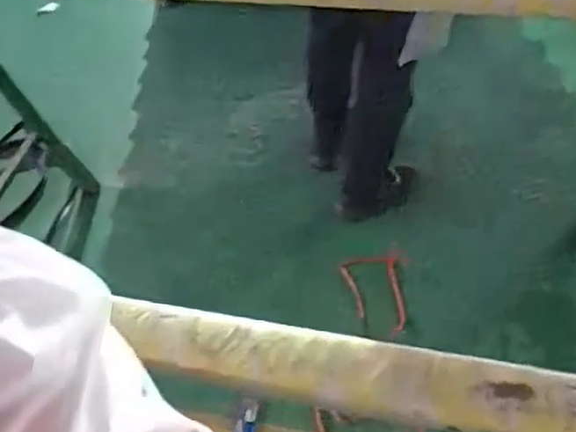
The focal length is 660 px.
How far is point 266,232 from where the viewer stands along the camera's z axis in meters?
1.935

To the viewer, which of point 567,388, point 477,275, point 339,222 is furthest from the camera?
point 339,222

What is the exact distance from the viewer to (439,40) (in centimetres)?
117.4

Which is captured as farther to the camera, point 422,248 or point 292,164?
point 292,164

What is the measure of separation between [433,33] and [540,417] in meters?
0.814

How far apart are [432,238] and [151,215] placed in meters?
0.826

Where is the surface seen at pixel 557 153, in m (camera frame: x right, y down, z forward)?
(0.755, -0.178, 1.877)

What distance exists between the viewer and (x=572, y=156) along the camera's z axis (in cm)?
183.7

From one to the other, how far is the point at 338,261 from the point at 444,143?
0.519 m

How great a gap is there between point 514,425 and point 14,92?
144.0cm

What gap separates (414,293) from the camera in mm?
1691

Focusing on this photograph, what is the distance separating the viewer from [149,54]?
2393 millimetres

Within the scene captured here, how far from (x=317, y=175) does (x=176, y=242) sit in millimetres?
470

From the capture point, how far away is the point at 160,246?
198.3 centimetres

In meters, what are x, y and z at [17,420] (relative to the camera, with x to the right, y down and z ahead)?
(-0.113, 0.085, 0.279)

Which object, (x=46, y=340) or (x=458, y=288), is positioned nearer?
(x=46, y=340)

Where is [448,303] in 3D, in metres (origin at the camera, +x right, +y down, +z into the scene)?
(0.393, 0.214, 1.661)

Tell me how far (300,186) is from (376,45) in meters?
0.484

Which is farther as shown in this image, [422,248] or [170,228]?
[170,228]

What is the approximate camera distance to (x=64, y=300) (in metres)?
0.292

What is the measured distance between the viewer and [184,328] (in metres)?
0.561

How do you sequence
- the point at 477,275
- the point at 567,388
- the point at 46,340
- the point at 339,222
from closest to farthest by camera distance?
the point at 46,340 → the point at 567,388 → the point at 477,275 → the point at 339,222

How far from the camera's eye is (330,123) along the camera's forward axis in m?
1.870
